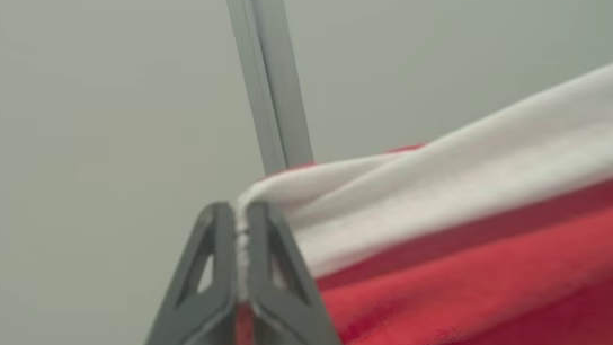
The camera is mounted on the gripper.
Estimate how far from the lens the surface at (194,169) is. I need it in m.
0.64 m
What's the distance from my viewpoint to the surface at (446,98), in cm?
81 cm
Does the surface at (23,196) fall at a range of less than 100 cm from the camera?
Yes
